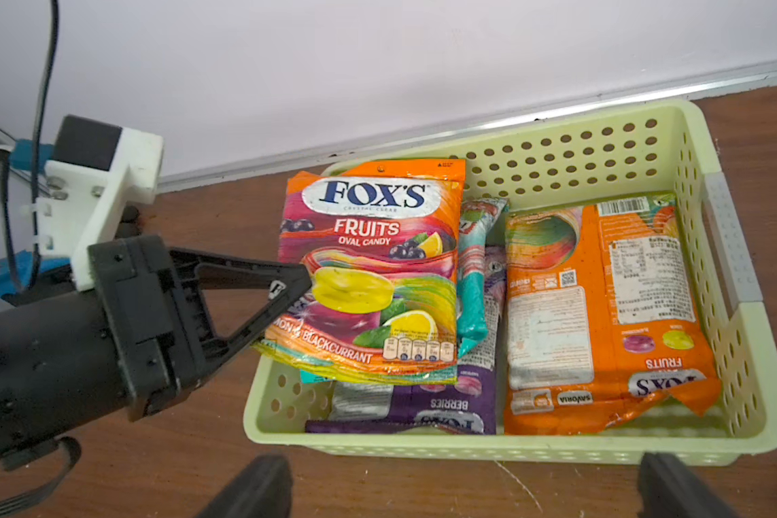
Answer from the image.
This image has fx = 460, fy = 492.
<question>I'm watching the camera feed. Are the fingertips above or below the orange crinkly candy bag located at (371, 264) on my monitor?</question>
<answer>below</answer>
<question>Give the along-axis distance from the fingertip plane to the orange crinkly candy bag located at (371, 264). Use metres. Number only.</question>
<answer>0.204</answer>
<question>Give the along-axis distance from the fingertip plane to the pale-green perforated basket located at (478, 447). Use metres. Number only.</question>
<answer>0.109</answer>
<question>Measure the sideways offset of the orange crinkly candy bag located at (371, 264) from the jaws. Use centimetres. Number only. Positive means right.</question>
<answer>-4.6</answer>
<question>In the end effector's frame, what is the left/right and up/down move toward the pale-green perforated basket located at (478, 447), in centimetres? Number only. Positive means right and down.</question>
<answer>[+2.2, +12.6]</answer>
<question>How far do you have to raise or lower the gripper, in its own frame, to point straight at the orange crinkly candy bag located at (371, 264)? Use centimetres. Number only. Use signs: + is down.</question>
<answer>+7.6</answer>
